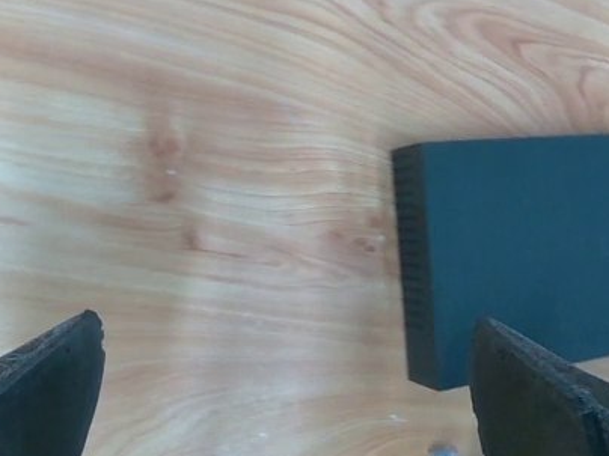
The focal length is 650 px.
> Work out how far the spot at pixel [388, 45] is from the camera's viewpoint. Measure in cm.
Roughly 28.0 centimetres
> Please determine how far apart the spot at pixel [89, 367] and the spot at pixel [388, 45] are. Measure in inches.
Roughly 7.7 inches
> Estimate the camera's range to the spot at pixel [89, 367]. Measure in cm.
Roughly 13.7 centimetres
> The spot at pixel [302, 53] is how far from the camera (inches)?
Roughly 10.5 inches
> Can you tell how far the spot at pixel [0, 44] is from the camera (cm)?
Roughly 22.5 centimetres
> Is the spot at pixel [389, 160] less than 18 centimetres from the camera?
No
